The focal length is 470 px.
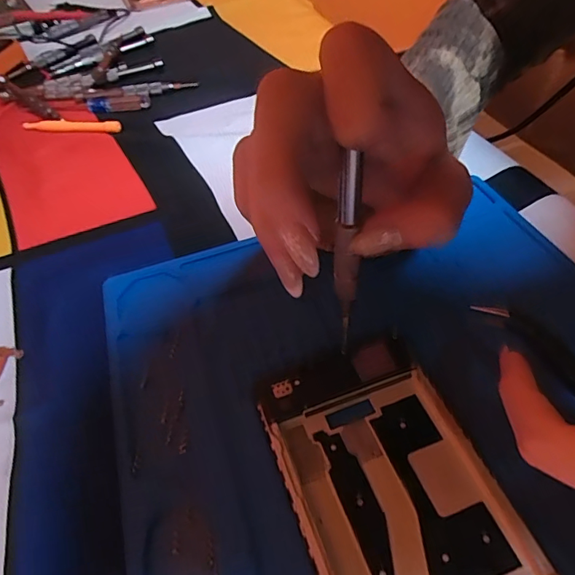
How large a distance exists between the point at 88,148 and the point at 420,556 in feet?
1.101

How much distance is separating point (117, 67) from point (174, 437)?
14.59 inches

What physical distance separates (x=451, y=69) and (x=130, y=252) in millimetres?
217

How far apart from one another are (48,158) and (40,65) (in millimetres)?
182

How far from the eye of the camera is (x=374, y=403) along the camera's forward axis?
19.4 centimetres

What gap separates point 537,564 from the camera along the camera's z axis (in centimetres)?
14.9

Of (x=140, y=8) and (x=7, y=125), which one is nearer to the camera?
(x=7, y=125)

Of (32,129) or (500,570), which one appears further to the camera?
(32,129)

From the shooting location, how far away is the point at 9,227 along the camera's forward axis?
30.7 cm

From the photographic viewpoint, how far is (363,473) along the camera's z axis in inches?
6.92

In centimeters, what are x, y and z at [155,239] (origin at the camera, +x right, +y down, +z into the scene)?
(-7.8, -2.8, 27.7)

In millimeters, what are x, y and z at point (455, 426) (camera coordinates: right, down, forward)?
(65, 53, 182)

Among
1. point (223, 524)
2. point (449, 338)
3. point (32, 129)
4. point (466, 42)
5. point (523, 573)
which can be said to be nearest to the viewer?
point (523, 573)

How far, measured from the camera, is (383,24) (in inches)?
40.68

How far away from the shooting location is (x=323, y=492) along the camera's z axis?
0.564ft

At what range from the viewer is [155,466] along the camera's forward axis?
0.184 meters

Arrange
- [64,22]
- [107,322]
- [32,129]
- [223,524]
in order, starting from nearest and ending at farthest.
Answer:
[223,524], [107,322], [32,129], [64,22]

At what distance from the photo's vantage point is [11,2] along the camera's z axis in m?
0.604

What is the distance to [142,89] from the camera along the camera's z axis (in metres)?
0.401

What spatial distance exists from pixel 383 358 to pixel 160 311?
0.113 meters

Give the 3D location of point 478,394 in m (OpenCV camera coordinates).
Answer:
(0.078, 0.043, 0.193)

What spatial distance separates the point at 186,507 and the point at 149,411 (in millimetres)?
44

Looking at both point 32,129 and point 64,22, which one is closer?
point 32,129
